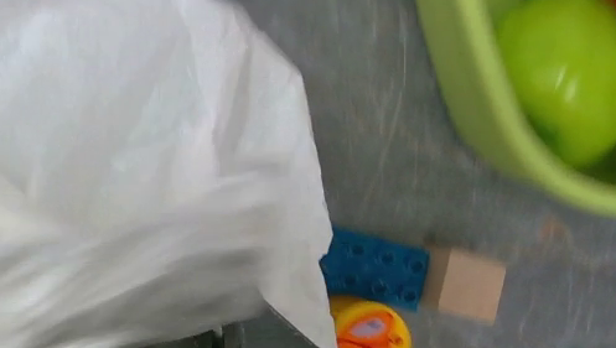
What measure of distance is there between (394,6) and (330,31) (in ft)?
0.13

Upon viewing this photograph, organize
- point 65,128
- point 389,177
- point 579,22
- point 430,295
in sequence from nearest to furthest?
point 65,128
point 579,22
point 430,295
point 389,177

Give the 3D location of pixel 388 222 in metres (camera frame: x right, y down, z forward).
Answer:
(0.042, 0.026, 0.298)

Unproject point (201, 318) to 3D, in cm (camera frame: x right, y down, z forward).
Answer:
(-1.9, 2.6, 9.3)

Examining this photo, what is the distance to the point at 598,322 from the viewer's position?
12.67 inches

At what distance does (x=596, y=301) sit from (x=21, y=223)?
1.000 ft

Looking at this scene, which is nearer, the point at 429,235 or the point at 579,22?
the point at 579,22

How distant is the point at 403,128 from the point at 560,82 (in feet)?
0.27

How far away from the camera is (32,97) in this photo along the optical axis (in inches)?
7.95

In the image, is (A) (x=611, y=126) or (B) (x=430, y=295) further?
(B) (x=430, y=295)

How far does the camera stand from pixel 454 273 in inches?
10.72

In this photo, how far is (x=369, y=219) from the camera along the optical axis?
29.6cm

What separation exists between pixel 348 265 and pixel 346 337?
4.2 centimetres

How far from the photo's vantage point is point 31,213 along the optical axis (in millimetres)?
184

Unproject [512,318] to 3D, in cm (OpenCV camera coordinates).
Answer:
(11.1, 8.0, 30.9)

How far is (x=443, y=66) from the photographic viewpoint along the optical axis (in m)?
0.28

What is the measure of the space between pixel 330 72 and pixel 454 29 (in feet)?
0.24

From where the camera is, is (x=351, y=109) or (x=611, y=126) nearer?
(x=611, y=126)

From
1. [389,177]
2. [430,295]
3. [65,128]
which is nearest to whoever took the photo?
[65,128]

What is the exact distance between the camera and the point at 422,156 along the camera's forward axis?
30.7cm

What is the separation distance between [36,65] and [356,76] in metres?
0.17

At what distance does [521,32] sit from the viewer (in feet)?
0.84

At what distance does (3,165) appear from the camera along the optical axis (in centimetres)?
19.3
